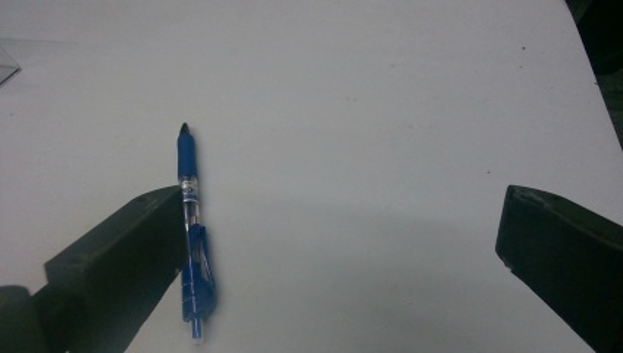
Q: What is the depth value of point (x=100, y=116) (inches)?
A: 10.3in
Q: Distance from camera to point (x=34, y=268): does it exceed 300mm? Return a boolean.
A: false
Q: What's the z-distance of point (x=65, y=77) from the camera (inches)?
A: 12.1in
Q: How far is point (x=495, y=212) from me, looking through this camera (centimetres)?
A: 17.2cm
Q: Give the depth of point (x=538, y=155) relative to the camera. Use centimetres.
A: 19.1cm
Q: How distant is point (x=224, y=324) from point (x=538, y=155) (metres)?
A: 0.201m
